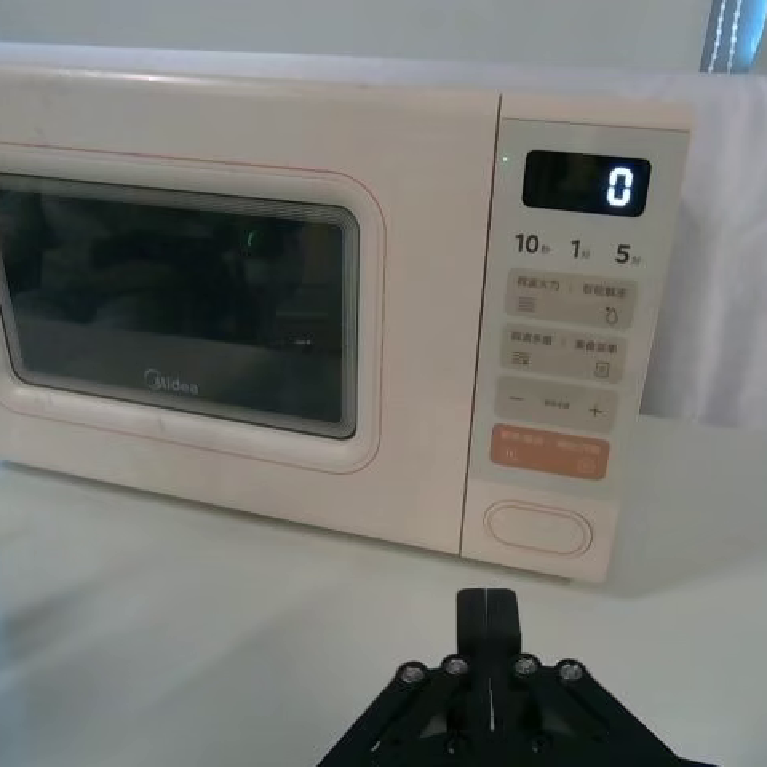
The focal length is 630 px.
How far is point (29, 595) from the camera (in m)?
0.319
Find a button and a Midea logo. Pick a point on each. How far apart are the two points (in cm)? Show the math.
Button: at (524, 526), depth: about 33.6 cm
Midea logo: at (158, 382), depth: about 36.4 cm
Difference across the image: about 22.3 cm
Depth difference = 36.4 - 33.6 = 2.8 cm
Total distance = sqrt(difference across the image^2 + depth difference^2) = sqrt(22.3^2 + 2.8^2) = 22.5 cm
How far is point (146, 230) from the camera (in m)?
0.326
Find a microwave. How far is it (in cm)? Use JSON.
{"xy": [339, 294], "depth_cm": 31.8}
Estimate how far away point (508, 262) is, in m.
0.288
